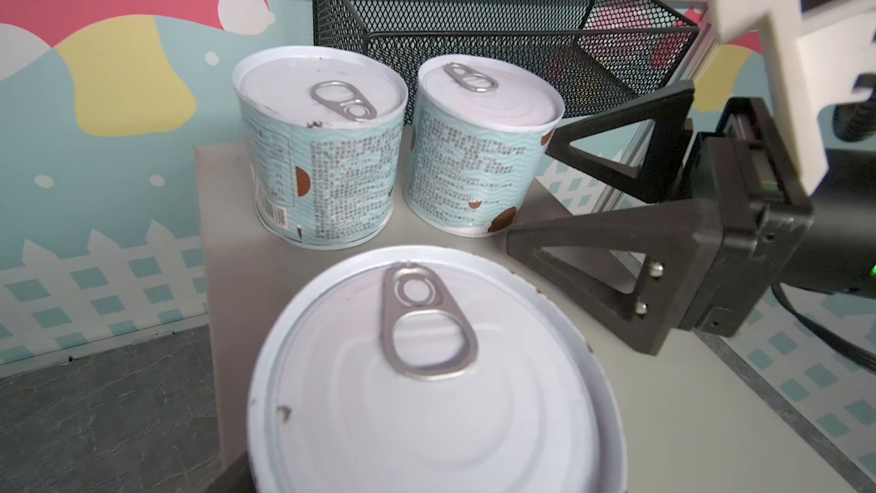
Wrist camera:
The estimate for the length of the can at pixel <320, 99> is 3.7 inches.
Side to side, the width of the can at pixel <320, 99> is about 2.5 inches.
